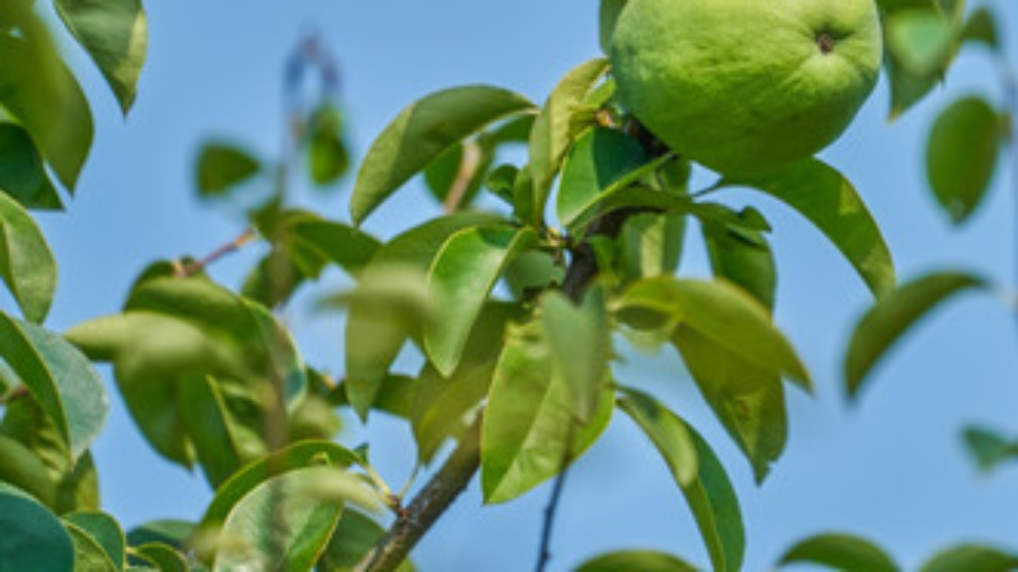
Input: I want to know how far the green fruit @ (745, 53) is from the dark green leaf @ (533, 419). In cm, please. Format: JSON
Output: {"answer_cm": 11.6}
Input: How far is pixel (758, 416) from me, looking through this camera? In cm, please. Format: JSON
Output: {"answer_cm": 89.9}
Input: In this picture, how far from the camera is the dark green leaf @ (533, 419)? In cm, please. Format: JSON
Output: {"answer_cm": 80.4}
